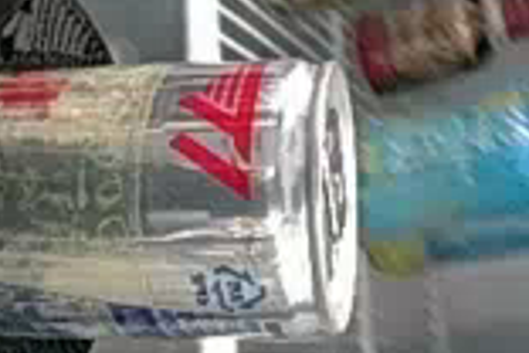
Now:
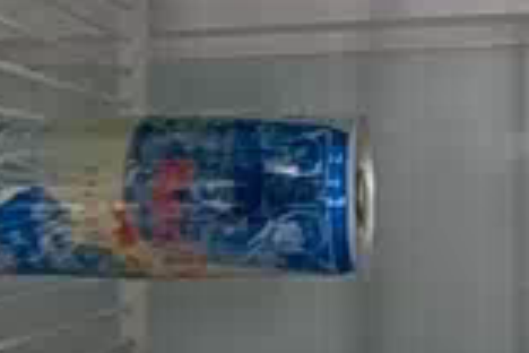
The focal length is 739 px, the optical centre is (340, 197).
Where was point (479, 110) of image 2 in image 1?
out of view
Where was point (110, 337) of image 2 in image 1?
out of view
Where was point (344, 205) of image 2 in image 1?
out of view
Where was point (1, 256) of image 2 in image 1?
out of view
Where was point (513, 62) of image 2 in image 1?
out of view
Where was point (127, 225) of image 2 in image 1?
out of view
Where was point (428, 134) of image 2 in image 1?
out of view
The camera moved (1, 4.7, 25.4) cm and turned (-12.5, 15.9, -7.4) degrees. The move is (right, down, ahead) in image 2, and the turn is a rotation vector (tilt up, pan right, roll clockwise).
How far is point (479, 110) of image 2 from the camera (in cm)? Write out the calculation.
In image 1: out of view, so can't triangulate
Depth ≈ 36.9 cm
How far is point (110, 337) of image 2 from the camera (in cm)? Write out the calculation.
In image 1: out of view, so can't triangulate
Depth ≈ 37.1 cm
